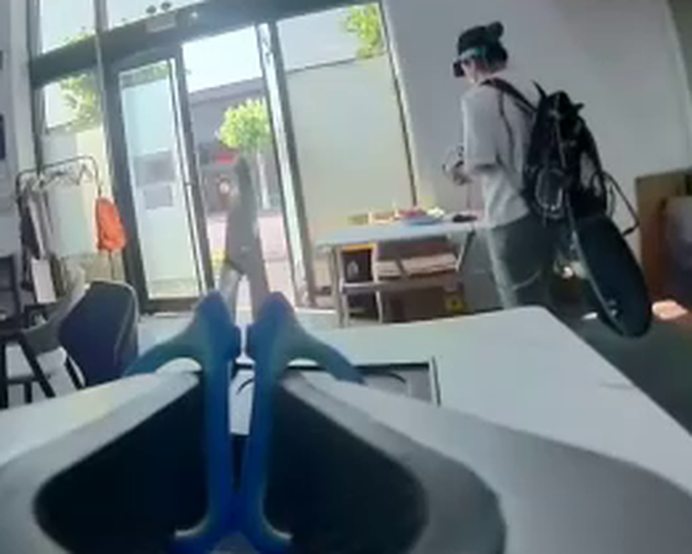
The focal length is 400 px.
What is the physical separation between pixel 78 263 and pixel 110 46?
208.5cm

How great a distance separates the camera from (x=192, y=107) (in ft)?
9.643

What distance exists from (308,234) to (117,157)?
1793mm

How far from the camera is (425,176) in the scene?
2.833m

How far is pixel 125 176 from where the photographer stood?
3.024 metres

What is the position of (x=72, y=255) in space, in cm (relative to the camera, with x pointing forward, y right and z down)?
(313.2, -246.5, -9.2)

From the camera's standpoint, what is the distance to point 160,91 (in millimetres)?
2864

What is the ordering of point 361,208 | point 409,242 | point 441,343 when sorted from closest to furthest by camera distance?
point 441,343 < point 409,242 < point 361,208

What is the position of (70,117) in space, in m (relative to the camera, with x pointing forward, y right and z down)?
(2.887, -2.511, -1.387)

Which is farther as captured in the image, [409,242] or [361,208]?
[361,208]

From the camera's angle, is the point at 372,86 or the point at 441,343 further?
the point at 372,86

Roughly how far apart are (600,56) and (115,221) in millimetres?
3975

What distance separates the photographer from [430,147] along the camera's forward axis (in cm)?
278.0

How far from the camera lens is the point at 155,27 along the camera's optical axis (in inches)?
105.16

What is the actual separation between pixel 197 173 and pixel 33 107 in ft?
6.160

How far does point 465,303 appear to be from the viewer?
228.4cm

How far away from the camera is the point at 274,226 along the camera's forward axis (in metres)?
3.219

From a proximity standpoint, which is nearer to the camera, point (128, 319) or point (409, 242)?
point (128, 319)

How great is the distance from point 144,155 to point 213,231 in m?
0.918

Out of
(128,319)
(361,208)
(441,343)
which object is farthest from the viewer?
(361,208)

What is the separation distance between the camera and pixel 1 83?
2523 millimetres

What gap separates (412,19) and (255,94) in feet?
4.452

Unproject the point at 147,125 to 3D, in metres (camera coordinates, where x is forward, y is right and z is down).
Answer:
(2.940, -1.676, -1.254)
